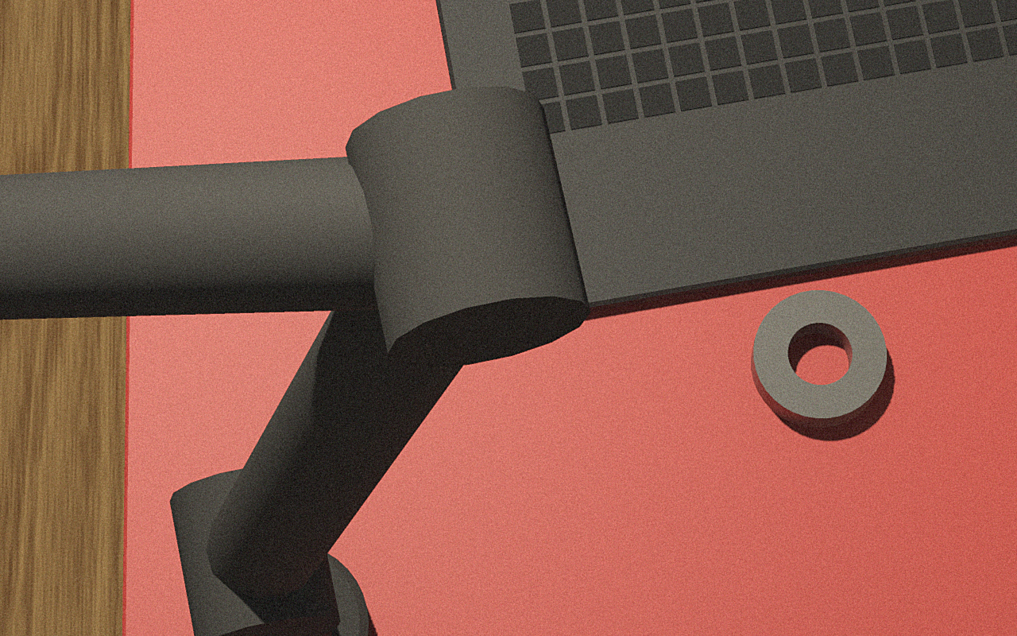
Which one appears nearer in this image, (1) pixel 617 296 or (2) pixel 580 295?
(2) pixel 580 295

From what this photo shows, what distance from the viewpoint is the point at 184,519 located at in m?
1.232

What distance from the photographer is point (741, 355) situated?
145.4 cm

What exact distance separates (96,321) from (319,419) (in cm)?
138.0

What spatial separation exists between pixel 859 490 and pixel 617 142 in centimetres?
21.4

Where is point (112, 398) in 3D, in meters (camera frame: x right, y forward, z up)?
(-0.319, 2.340, -0.065)

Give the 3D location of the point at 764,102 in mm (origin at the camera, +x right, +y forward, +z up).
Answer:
(131, 1480, 110)

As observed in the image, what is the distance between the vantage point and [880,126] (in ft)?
4.840

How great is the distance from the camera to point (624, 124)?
58.15 inches

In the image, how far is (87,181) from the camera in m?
0.922

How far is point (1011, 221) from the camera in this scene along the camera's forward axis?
1.460 m

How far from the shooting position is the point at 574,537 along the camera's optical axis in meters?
1.428

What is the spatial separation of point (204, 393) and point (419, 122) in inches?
24.19

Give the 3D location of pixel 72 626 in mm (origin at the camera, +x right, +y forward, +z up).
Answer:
(-343, 2287, -243)

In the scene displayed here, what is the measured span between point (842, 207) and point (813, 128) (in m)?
0.045

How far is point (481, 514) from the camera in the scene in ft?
4.698

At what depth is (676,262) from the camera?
145.6cm

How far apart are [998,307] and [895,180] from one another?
82mm

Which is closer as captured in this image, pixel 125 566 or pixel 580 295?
pixel 580 295

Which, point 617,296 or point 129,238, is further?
point 617,296

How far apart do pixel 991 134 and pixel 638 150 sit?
0.588 feet
